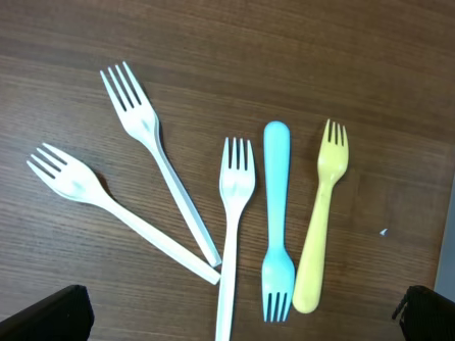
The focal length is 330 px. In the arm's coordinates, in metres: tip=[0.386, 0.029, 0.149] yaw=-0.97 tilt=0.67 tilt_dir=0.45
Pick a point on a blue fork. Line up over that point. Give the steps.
Blue fork: at (276, 263)
Spot straight below the gripper: (221, 271)
Gap right in the image ≈ 0.041 m
Gap up in the image ≈ 0.006 m
Image right, in the arm's axes = (cos(yaw), sin(yaw)) = (cos(-0.97), sin(-0.97)) = (0.565, -0.825)
Image up, in the arm's axes = (-sin(yaw), cos(yaw)) = (0.825, 0.565)
Move = gap right × image right + gap up × image up = 0.041 × (0.565, -0.825) + 0.006 × (0.825, 0.565) = (0.028, -0.030) m
Goal = tip + move = (0.386, 0.029) + (0.028, -0.030) = (0.414, -0.001) m
Distance to move = √(0.028² + (-0.030)²) = 0.041 m
Lined up before the move (within 0.02 m)? 0.041 ≥ 0.02, so no
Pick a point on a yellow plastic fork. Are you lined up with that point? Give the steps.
Yellow plastic fork: at (334, 152)
Spot straight below the gripper: (221, 271)
Gap right in the image ≈ 0.089 m
Gap up in the image ≈ 0.095 m
Image right, in the arm's axes = (cos(yaw), sin(yaw)) = (cos(-0.97), sin(-0.97)) = (0.565, -0.825)
Image up, in the arm's axes = (-sin(yaw), cos(yaw)) = (0.825, 0.565)
Move = gap right × image right + gap up × image up = 0.089 × (0.565, -0.825) + 0.095 × (0.825, 0.565) = (0.129, -0.020) m
Goal = tip + move = (0.386, 0.029) + (0.129, -0.020) = (0.515, 0.009) m
Distance to move = √(0.129² + (-0.020)²) = 0.131 m
Lined up (within 0.02 m)? 0.131 ≥ 0.02, so no
